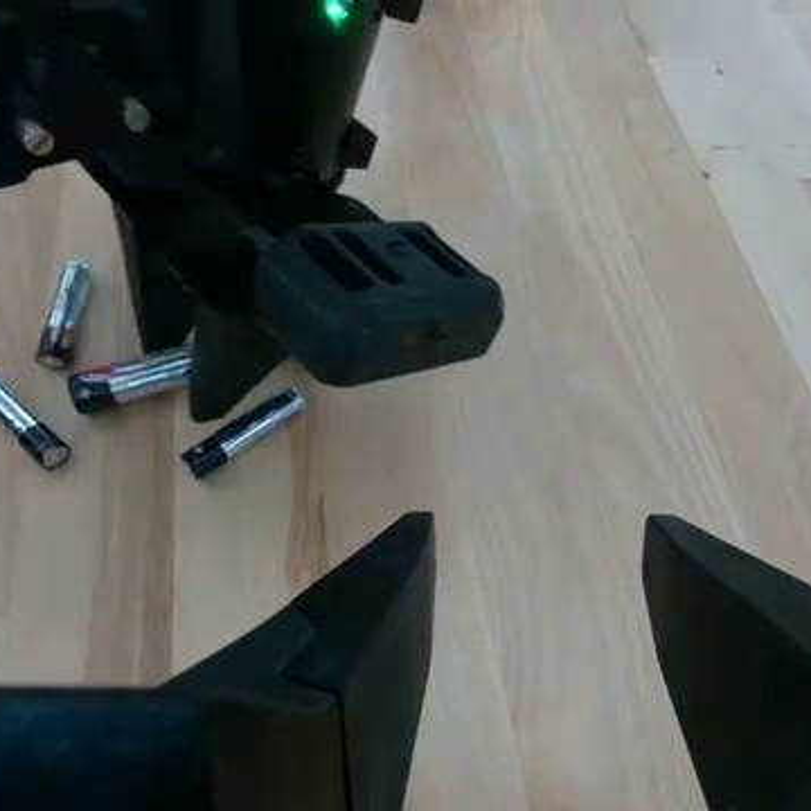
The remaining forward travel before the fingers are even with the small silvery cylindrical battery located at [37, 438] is 0.119 m.
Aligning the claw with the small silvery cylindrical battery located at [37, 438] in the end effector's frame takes 0.152 m left and 0.035 m down.
